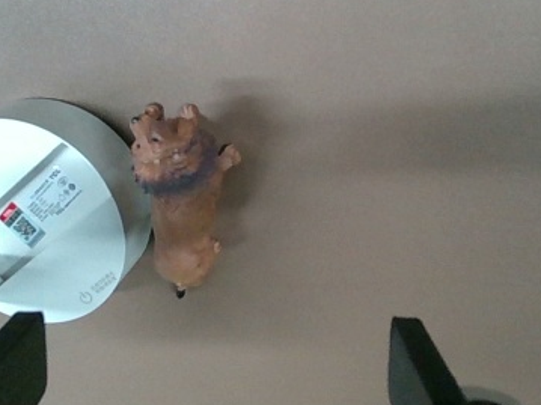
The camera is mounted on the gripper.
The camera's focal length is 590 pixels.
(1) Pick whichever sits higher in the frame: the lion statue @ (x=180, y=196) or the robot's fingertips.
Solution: the lion statue @ (x=180, y=196)
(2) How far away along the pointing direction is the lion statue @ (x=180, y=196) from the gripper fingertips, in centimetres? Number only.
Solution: 7.8
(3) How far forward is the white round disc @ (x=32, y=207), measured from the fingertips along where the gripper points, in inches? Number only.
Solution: 5.6
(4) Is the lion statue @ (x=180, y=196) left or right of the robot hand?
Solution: left
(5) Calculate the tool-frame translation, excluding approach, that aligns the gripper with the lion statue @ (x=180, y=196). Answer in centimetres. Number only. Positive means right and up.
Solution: [-2.0, 2.8]
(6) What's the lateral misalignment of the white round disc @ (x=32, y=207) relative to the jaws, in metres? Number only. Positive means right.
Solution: -0.107
